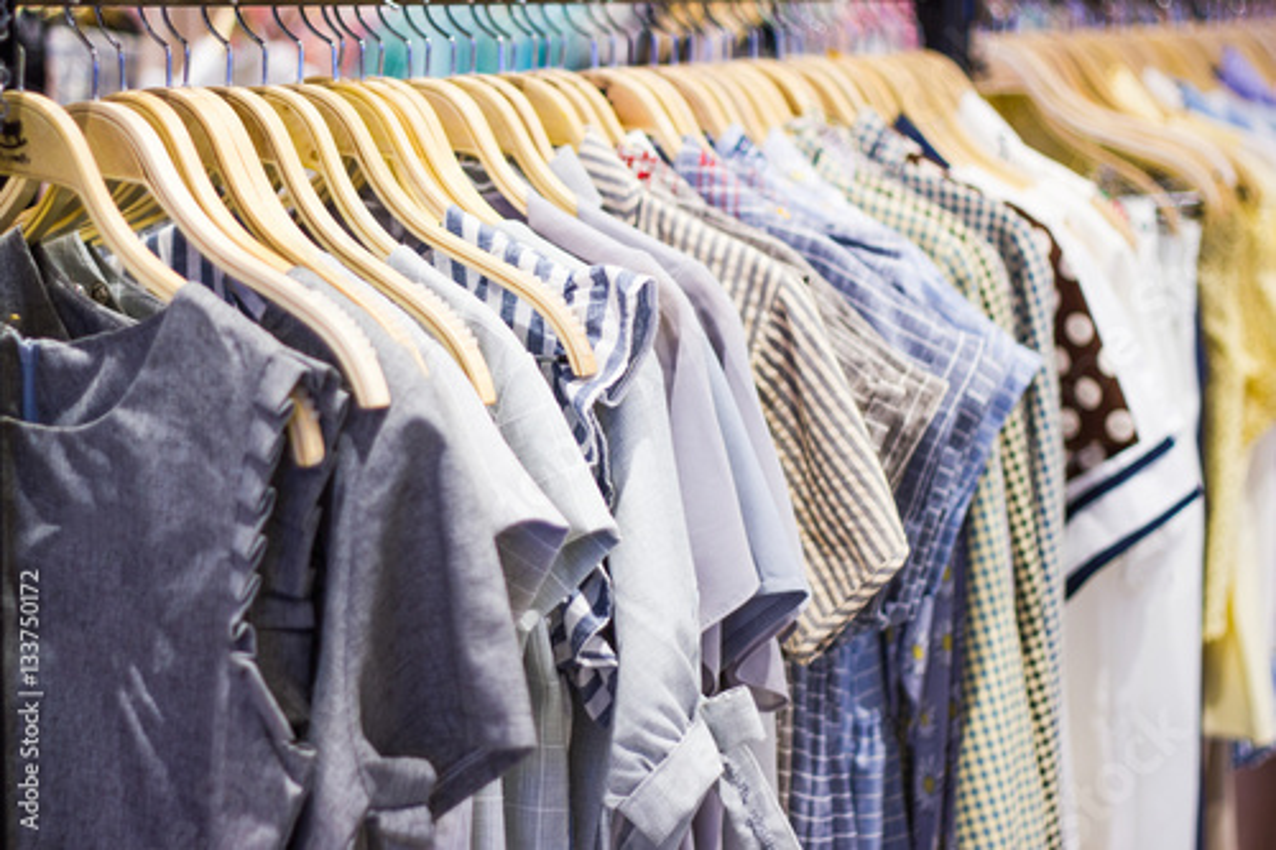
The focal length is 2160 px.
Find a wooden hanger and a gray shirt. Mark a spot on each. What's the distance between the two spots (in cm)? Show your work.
Wooden hanger: at (297, 241), depth: about 118.9 cm
Gray shirt: at (414, 598), depth: about 110.3 cm
Offset across the image: about 20.4 cm
Depth offset = 118.9 - 110.3 = 8.6 cm
Total distance = sqrt(offset across the image^2 + depth offset^2) = sqrt(20.4^2 + 8.6^2) = 22.1 cm
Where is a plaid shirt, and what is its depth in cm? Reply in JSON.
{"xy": [789, 407], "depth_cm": 139.5}
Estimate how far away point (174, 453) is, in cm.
109.7
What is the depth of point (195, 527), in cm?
109.2
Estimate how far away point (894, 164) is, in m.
1.688
